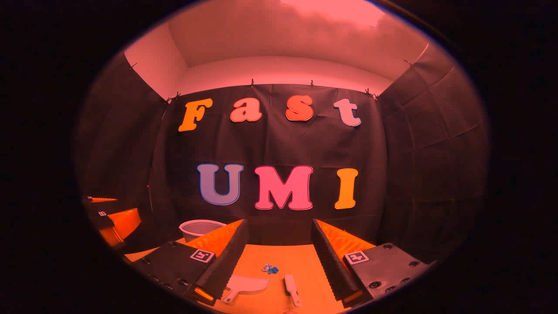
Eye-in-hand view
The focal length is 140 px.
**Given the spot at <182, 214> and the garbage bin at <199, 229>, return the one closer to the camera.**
the garbage bin at <199, 229>

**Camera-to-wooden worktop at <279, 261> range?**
53.6 centimetres

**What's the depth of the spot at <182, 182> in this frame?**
77.7 centimetres

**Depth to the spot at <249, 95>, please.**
93.5 centimetres

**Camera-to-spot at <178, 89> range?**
111.5 centimetres

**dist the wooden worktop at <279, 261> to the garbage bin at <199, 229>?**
44.9 centimetres

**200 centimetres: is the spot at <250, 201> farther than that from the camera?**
no

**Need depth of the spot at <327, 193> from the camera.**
78.7 centimetres

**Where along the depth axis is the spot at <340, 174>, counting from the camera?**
81.0 centimetres

